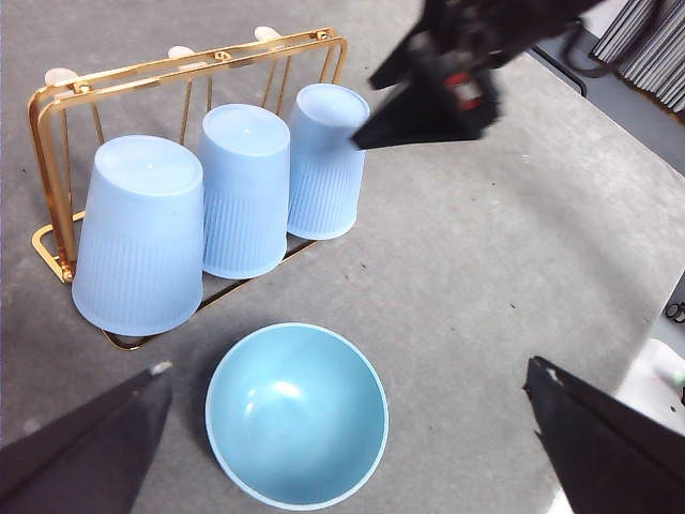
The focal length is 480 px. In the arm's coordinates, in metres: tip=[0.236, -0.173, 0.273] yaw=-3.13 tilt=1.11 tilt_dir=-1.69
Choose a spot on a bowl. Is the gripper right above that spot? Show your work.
Bowl: pixel (297, 412)
Where the gripper would land: below the picture
Error right in the picture ~ 0.020 m
Error up in the picture ~ 0.095 m
Picture right, in the arm's axes = (cos(yaw), sin(yaw)) = (cos(-3.13), sin(-3.13)) = (-1.000, -0.012)
Picture up, in the arm's axes = (-sin(yaw), cos(yaw)) = (0.012, -1.000)
Move = error right * picture right + error up * picture up = 0.020 * (-1.000, -0.012) + 0.095 * (0.012, -1.000) = (-0.019, -0.095) m
Target = tip + move = (0.236, -0.173) + (-0.019, -0.095) = (0.217, -0.268) m
Distance to move = sqrt((-0.019)**2 + (-0.095)**2) = 0.097 m
Lined up (within 0.02 m)? 0.097 >= 0.02, so no
